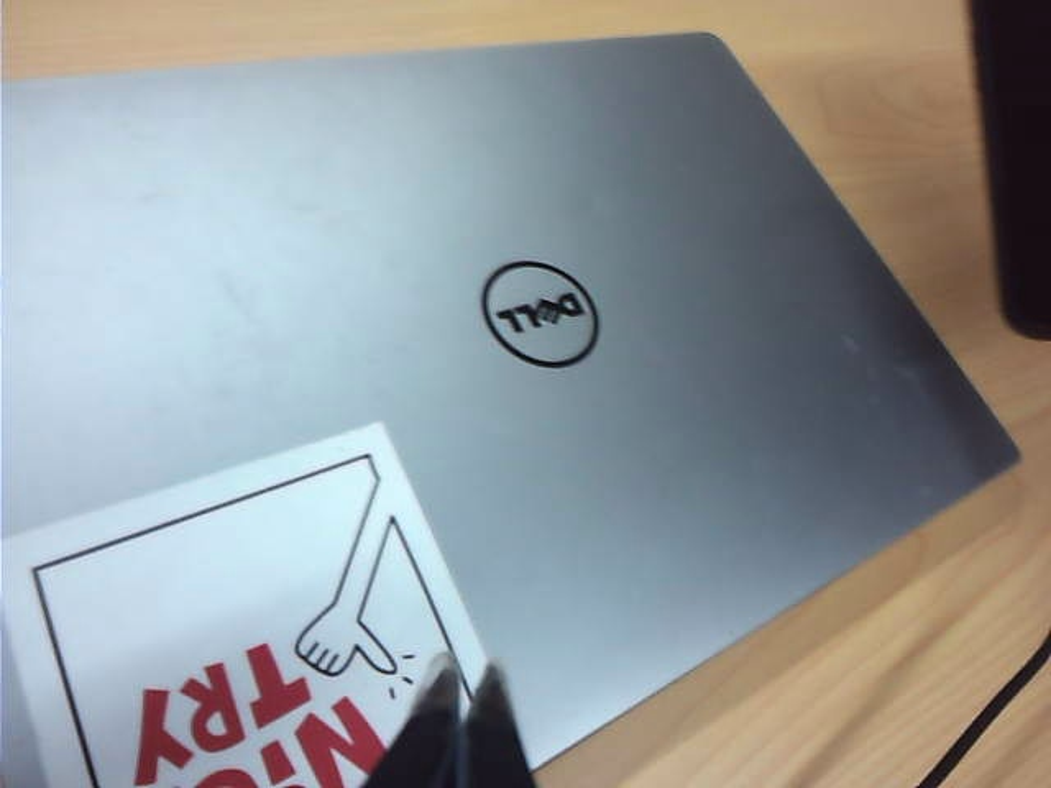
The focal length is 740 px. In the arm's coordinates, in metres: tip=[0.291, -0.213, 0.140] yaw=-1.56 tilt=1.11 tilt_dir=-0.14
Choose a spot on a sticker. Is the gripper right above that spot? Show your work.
Sticker: at (235, 627)
Where the gripper would land: (379, 775)
Offset right in the image ≈ -0.037 m
Offset up in the image ≈ 0.027 m
Image right, in the arm's axes = (cos(yaw), sin(yaw)) = (cos(-1.56), sin(-1.56)) = (0.011, -1.000)
Image up, in the arm's axes = (-sin(yaw), cos(yaw)) = (1.000, 0.011)
Move = offset right × image right + offset up × image up = -0.037 × (0.011, -1.000) + 0.027 × (1.000, 0.011) = (0.027, 0.037) m
Goal = tip + move = (0.291, -0.213) + (0.027, 0.037) = (0.318, -0.176) m
Length of the move = √(0.027² + 0.037²) = 0.046 m
Lined up (within 0.02 m)? 0.046 ≥ 0.02, so no
